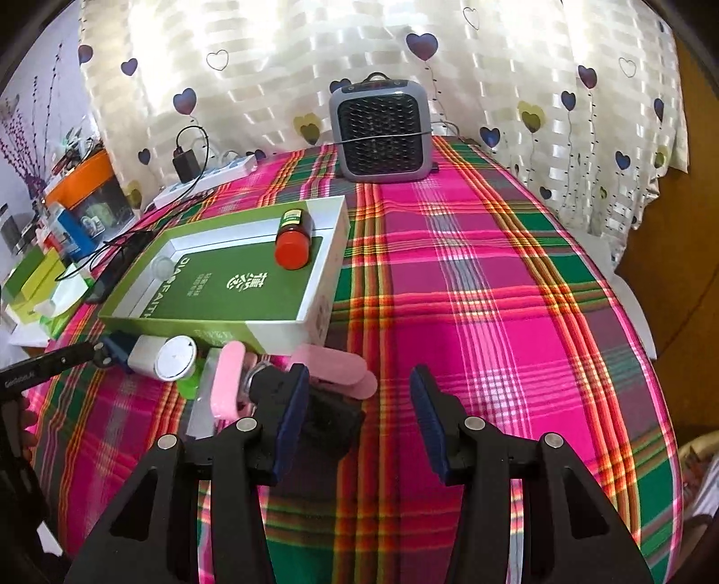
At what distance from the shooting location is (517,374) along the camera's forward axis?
0.137 meters

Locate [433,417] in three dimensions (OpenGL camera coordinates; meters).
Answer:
(0.024, -0.037, -0.081)

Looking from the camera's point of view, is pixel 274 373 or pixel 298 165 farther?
pixel 298 165

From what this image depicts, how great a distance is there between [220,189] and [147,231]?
16.2 cm

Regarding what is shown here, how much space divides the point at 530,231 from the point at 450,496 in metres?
0.236

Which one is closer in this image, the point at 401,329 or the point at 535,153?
the point at 401,329

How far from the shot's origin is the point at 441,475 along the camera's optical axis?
0.217 ft

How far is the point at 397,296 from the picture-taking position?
19.3 centimetres

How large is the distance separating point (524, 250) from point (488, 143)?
39.9 cm

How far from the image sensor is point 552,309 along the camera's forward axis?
6.36 inches

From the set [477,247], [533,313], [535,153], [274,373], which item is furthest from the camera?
[535,153]

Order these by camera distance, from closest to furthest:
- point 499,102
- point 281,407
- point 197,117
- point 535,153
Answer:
point 281,407 → point 499,102 → point 197,117 → point 535,153

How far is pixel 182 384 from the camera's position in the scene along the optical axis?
15.5cm

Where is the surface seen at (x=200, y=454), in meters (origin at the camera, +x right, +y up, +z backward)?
(-0.047, -0.046, -0.064)

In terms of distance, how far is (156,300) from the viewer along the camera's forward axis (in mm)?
238

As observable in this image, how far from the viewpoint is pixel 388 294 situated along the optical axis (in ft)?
0.642

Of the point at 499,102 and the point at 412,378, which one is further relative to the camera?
the point at 499,102

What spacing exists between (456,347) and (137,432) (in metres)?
0.234

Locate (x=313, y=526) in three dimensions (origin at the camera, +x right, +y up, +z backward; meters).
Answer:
(-0.021, -0.108, -0.100)

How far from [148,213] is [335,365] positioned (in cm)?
65.0

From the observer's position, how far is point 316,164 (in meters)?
0.435

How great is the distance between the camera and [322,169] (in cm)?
40.9

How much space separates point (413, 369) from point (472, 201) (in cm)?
23.9
